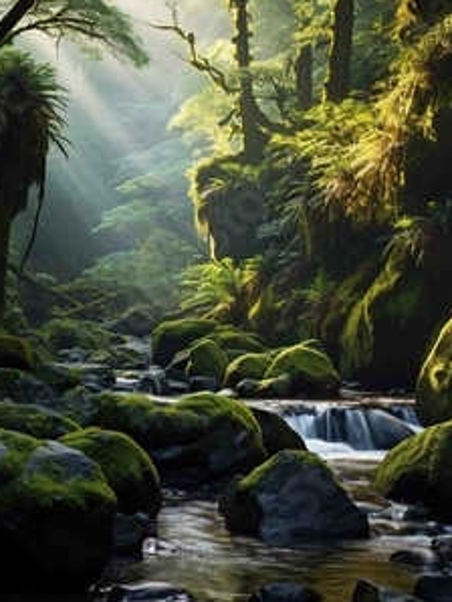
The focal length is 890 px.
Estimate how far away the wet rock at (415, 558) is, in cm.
627.3
